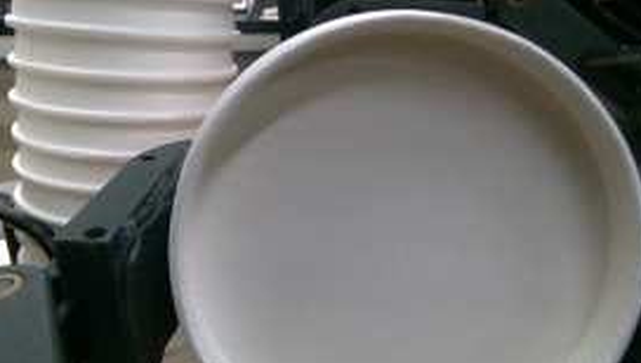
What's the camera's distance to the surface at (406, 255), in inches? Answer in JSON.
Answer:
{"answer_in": 3}
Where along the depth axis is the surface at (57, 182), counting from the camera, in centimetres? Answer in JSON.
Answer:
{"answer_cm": 18}
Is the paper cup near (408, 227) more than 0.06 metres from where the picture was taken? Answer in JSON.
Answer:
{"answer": true}
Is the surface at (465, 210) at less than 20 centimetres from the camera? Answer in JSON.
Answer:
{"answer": true}
